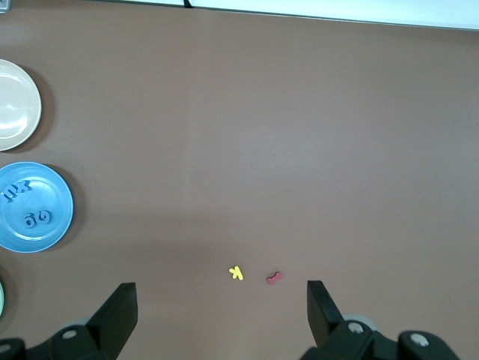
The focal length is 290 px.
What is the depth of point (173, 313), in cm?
65.7
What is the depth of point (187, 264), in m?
0.656
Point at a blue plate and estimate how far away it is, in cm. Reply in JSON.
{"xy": [35, 195], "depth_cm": 64.1}
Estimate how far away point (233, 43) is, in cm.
65.4
